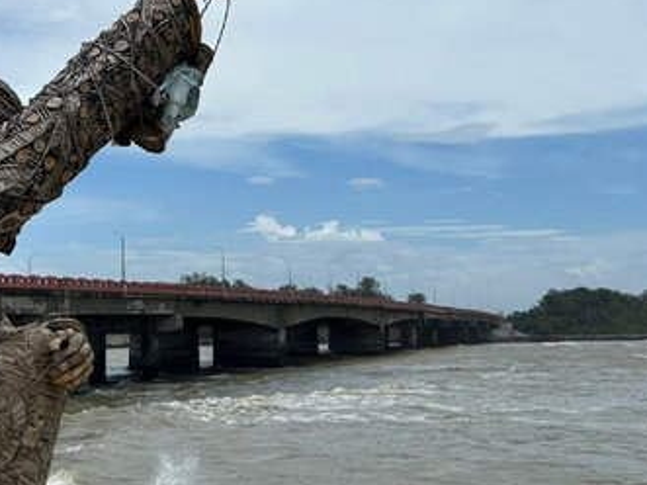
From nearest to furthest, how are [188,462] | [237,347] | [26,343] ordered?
1. [26,343]
2. [188,462]
3. [237,347]

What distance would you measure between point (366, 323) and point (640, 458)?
50785 mm

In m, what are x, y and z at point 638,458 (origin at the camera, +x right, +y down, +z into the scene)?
(5.28, 3.65, 17.88)

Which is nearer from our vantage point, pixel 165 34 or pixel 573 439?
pixel 165 34

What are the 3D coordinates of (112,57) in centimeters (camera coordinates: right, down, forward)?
(-79, -69, 361)

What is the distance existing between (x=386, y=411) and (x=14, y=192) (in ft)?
81.4

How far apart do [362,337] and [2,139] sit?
6935cm

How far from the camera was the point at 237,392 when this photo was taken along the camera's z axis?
119 ft

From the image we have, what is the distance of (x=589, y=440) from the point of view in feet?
66.9

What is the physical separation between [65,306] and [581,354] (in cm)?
4321

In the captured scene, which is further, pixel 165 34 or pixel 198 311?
pixel 198 311

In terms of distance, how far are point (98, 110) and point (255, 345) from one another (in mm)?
52990

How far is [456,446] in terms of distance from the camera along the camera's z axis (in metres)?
19.7

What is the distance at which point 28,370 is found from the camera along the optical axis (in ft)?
11.3

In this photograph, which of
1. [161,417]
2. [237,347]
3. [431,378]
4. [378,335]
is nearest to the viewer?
[161,417]

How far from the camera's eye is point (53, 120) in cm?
349

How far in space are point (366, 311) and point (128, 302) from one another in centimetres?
2937

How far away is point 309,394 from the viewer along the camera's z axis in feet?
114

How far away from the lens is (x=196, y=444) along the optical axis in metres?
20.0

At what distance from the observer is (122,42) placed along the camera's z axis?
365 cm

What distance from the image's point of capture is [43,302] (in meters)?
32.5

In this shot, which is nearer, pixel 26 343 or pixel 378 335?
pixel 26 343

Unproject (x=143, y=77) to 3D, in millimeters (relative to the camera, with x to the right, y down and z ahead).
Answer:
(-678, -622, 3671)
